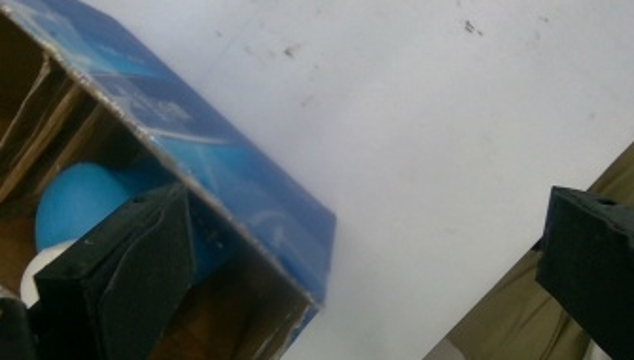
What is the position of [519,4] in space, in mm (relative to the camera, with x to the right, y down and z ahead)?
(160, -138, 318)

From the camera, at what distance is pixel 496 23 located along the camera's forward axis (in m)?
0.320

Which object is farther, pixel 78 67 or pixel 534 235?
pixel 534 235

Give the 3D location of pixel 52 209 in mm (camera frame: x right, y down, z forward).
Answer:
(-116, 13, 181)

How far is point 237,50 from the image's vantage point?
1.083 feet

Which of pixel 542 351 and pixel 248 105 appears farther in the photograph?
pixel 542 351

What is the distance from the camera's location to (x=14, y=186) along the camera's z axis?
218 millimetres

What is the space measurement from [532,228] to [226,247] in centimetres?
25.1

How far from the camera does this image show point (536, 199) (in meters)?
0.337

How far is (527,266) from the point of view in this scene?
477 millimetres

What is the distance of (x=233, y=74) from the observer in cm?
33.2

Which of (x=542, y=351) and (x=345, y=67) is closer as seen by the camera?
(x=345, y=67)

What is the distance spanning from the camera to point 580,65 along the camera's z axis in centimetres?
32.2

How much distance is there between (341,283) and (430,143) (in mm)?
139

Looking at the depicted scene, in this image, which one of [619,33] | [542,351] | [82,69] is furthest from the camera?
[542,351]

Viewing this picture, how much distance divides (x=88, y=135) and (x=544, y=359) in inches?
19.78

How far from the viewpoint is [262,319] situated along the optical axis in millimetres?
277

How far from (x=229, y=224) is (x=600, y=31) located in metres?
0.329

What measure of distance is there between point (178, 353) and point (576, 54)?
1.173 ft

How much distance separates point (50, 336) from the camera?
62mm

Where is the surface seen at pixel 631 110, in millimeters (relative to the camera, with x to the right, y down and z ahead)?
(255, -56, 325)

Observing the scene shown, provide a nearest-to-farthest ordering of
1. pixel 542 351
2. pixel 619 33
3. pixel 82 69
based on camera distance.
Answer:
pixel 82 69 < pixel 619 33 < pixel 542 351

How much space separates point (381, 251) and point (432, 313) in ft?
0.233
